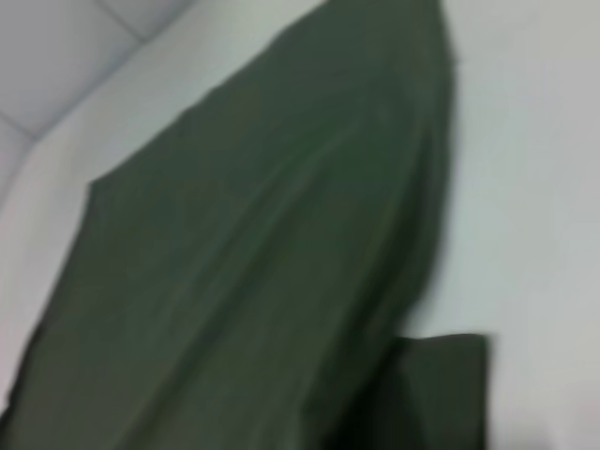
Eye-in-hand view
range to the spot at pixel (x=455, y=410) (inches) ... 10
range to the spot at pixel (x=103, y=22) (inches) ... 40
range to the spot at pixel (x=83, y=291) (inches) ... 24
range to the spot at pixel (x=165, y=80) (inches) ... 33
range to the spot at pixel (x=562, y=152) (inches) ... 11
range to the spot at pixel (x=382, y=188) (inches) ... 14
